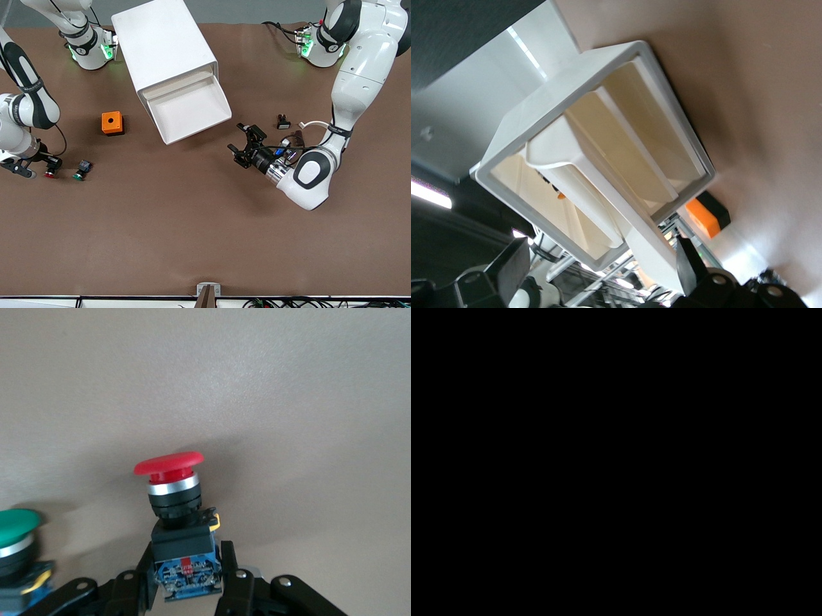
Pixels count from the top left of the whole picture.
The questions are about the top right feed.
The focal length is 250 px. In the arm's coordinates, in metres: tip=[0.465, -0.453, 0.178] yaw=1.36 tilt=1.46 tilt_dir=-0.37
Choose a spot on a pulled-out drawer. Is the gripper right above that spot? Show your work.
Pulled-out drawer: pixel (603, 193)
Where the gripper would land: (810, 88)
Gap right in the picture ≈ -0.030 m
Gap up in the picture ≈ -0.081 m
Picture right, in the arm's axes = (cos(yaw), sin(yaw)) = (cos(1.36), sin(1.36)) = (0.209, 0.978)
Picture up, in the arm's axes = (-sin(yaw), cos(yaw)) = (-0.978, 0.209)
Move = gap right × picture right + gap up × picture up = -0.030 × (0.209, 0.978) + (-0.081) × (-0.978, 0.209) = (0.073, -0.046) m
New position = tip + move = (0.465, -0.453) + (0.073, -0.046) = (0.538, -0.499) m
Distance to move = √(0.073² + (-0.046)²) = 0.086 m
Lined up (within 0.02 m)? 0.086 ≥ 0.02, so no
